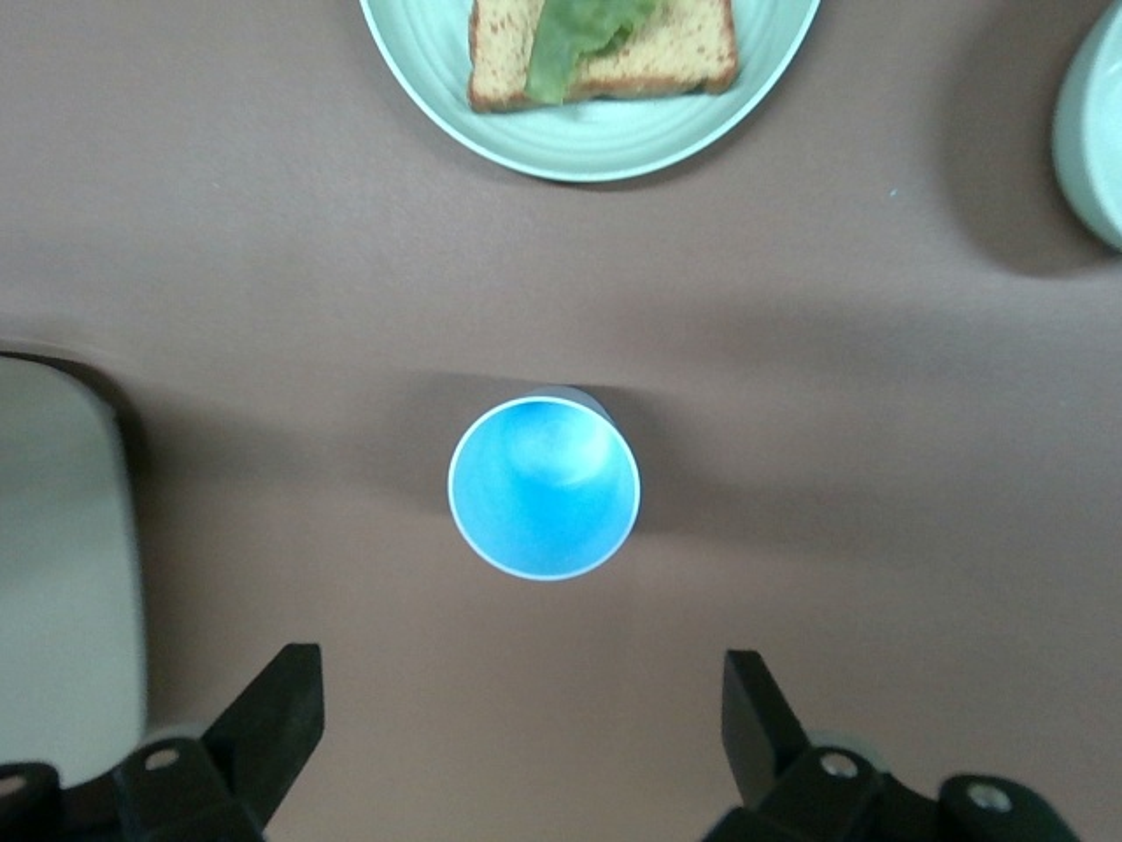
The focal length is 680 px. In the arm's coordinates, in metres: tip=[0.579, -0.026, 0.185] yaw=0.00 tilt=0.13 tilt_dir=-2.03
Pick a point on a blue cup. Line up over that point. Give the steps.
Blue cup: at (544, 474)
Going straight down, the gripper lands at: (568, 472)
Offset right in the image ≈ -0.013 m
Offset up in the image ≈ -0.002 m
Image right, in the arm's axes = (cos(yaw), sin(yaw)) = (cos(0.00), sin(0.00)) = (1.000, 0.000)
Image up, in the arm's axes = (-sin(yaw), cos(yaw)) = (0.000, 1.000)
Move = offset right × image right + offset up × image up = -0.013 × (1.000, 0.000) + (-0.002) × (0.000, 1.000) = (-0.013, -0.002) m
Goal = tip + move = (0.579, -0.026) + (-0.013, -0.002) = (0.566, -0.028) m
Length of the move = √((-0.013)² + (-0.002)²) = 0.013 m
Already lined up (within 0.02 m)? 0.013 < 0.02, so yes
